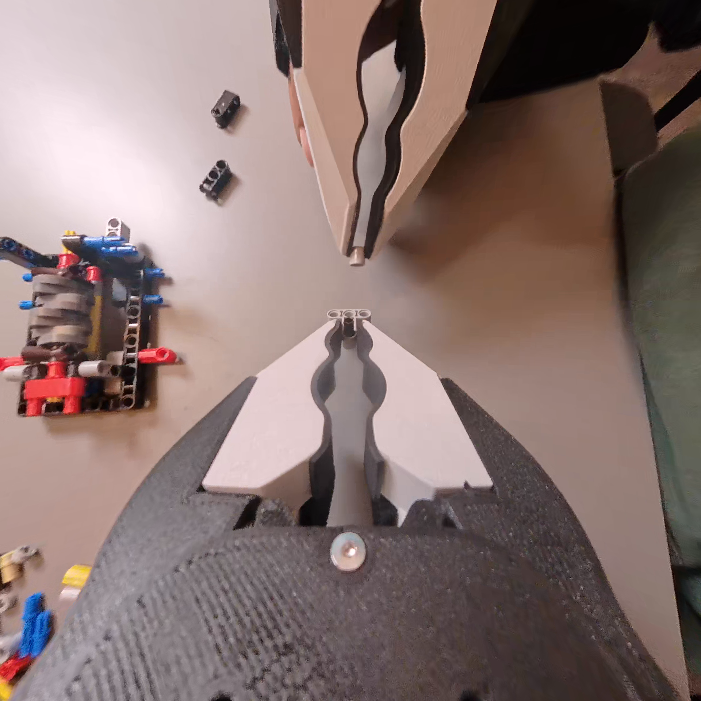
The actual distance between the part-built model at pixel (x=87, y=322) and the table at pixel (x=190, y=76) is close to 18 centimeters.
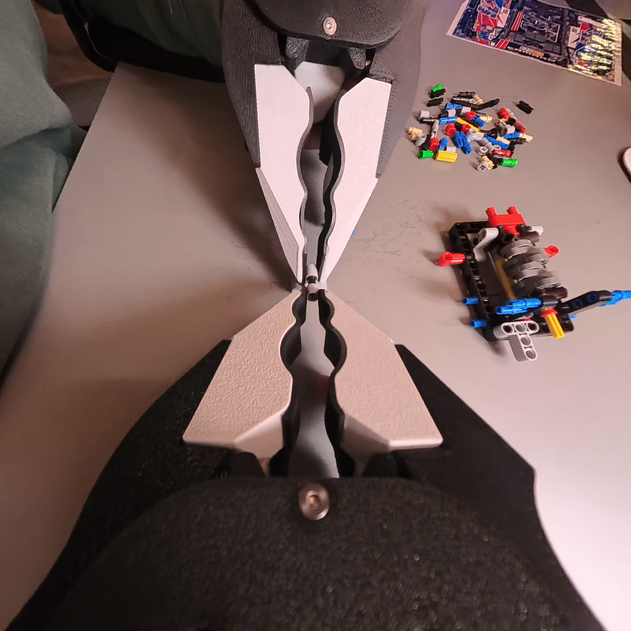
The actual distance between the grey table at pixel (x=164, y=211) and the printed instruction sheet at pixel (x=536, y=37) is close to 49 centimeters.
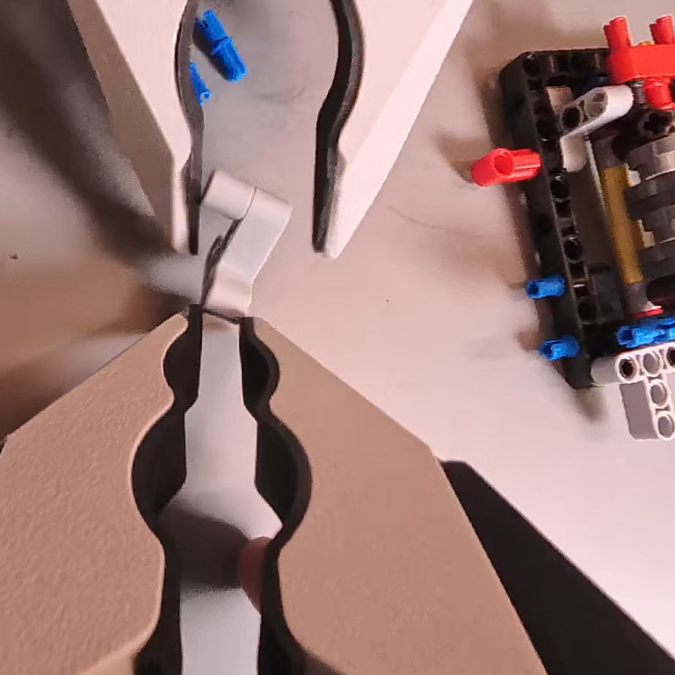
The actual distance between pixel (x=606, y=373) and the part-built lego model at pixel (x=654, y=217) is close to 4 centimeters.
